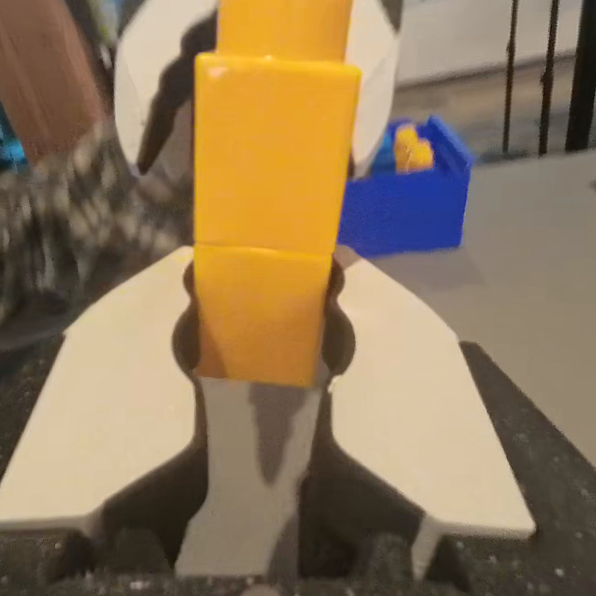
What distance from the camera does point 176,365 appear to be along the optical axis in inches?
3.36

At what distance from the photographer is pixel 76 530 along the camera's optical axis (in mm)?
60

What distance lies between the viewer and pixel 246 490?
33.0 centimetres

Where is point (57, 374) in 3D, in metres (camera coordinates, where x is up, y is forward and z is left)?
(-0.013, 0.081, 0.043)

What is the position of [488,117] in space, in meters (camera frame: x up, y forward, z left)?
(1.335, 3.604, -1.373)

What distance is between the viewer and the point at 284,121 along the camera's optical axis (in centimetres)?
9.2

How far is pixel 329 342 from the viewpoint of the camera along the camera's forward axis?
0.108 meters

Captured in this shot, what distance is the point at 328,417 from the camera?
0.256 feet

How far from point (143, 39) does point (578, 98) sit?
4.382ft

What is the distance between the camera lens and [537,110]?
3.550 meters

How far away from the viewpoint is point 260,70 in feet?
0.285

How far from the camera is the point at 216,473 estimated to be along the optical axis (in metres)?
0.345

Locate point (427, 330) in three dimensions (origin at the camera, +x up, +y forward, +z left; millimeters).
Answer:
(-6, 98, -25)
